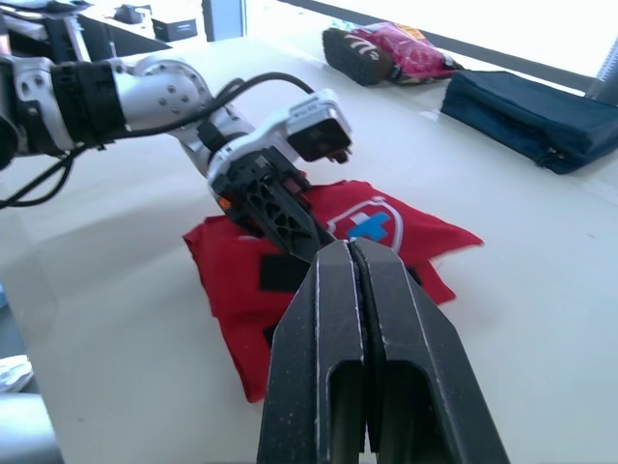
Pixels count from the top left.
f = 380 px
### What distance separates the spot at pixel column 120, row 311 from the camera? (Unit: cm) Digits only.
29.2

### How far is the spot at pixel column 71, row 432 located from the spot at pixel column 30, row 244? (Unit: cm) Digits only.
19.5

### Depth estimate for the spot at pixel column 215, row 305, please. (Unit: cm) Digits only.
25.3

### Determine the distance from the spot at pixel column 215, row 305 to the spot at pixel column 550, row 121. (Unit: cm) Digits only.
49.9

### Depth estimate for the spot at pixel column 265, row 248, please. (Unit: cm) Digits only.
26.3

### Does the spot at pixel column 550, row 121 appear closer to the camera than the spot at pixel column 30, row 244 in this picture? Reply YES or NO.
NO

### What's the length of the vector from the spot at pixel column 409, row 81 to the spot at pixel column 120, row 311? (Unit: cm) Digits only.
60.3

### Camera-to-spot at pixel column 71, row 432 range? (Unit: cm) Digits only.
22.4

